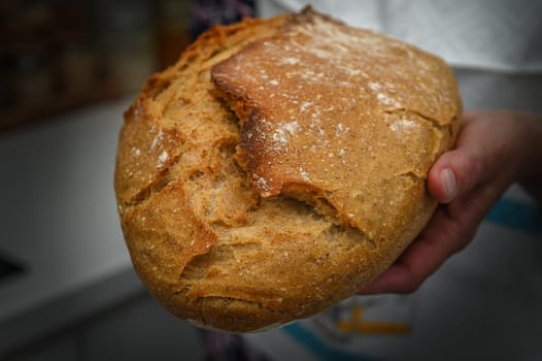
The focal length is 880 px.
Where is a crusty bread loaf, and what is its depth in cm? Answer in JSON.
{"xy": [279, 166], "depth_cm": 46.1}
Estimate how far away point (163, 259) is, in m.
0.47
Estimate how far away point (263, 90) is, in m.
0.48
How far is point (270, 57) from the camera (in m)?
0.51
